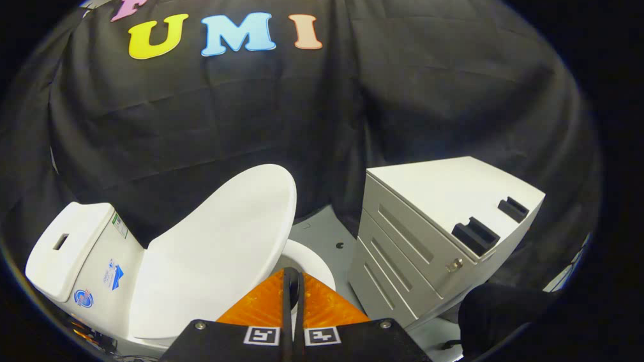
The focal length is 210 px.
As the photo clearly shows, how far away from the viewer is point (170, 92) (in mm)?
695

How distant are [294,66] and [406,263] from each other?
3.578 ft

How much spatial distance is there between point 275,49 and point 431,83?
30.66 inches

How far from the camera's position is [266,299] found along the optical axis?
97mm

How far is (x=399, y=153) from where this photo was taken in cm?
101.1

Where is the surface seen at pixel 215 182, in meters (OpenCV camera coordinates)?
(-0.542, 0.006, 0.971)

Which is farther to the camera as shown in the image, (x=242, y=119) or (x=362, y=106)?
(x=362, y=106)

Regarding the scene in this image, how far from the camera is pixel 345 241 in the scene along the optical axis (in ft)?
3.513

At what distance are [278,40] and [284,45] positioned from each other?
4.7cm

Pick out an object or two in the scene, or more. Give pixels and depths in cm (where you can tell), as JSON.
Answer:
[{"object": "black cloth wall", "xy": [426, 93], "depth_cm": 79.5}, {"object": "white ceramic toilet", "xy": [94, 265]}, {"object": "white metal drawer cabinet", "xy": [445, 227], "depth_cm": 28.8}]

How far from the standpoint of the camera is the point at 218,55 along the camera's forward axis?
73.3 cm

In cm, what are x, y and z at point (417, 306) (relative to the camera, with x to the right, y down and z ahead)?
(21.0, 29.4, 32.9)

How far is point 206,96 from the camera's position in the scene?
79.2 centimetres

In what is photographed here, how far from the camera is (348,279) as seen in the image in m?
0.735

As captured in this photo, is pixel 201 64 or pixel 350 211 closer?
pixel 201 64

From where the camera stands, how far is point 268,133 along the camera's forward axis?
3.350 feet

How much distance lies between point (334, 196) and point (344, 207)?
0.347 ft

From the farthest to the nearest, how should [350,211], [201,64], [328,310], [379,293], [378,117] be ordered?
[350,211]
[378,117]
[201,64]
[379,293]
[328,310]
